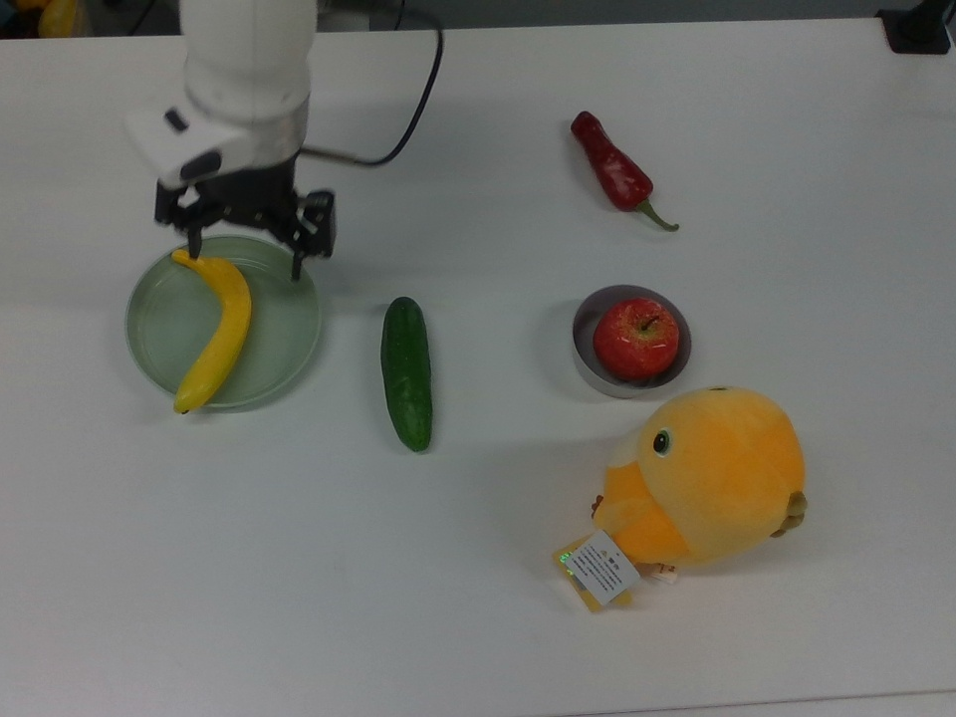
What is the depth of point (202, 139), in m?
0.597
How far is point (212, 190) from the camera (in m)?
0.677
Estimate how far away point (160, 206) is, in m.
0.734
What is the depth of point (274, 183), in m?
0.670
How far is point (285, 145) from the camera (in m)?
0.632
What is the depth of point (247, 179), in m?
0.656
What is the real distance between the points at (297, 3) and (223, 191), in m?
0.176
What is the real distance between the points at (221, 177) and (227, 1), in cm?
16.0
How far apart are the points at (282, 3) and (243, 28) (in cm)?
2.8
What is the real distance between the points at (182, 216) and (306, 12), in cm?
25.6
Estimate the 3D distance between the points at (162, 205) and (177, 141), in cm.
14.3
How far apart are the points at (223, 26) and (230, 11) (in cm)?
1.2
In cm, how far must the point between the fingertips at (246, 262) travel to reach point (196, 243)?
4.8
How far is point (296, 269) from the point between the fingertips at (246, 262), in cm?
5.2
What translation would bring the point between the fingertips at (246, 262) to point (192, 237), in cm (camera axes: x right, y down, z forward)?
-4.1, -1.8, -3.5
